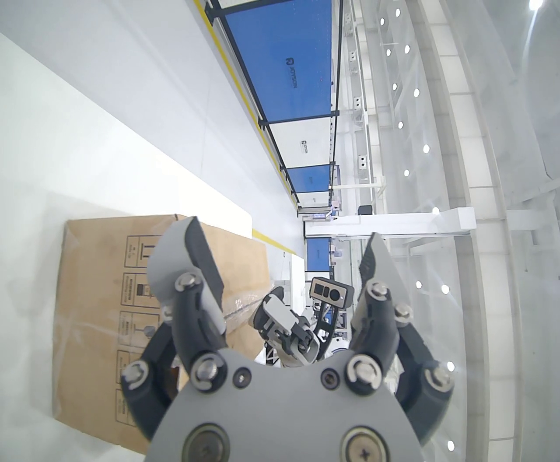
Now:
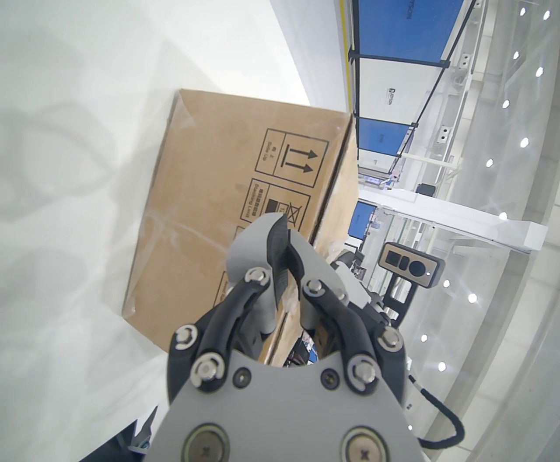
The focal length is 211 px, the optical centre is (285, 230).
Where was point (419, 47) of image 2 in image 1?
[312, 105]
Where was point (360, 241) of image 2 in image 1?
[328, 273]
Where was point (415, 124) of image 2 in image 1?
[333, 162]
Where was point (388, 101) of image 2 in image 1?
[304, 150]
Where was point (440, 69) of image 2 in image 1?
[333, 117]
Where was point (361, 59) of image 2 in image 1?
[270, 125]
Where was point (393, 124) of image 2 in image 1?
[316, 167]
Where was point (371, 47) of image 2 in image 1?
[274, 115]
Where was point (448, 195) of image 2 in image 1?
[385, 208]
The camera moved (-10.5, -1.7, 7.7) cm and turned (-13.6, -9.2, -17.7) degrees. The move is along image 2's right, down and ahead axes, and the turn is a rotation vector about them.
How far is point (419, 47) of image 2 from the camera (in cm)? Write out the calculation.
Match in image 1: (312, 105)
Lens distortion: too large to triangulate
Estimated depth ~ 199.7 cm
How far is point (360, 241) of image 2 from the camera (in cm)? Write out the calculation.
Match in image 1: (328, 273)
Lens distortion: small
Corrected for the turn = (328, 273) rotated by (13.6, 9.2, 17.7) degrees = (355, 240)
Parallax in x = 355 - 360 = -5 px, too small to triangulate
Estimated depth ~ 659.6 cm
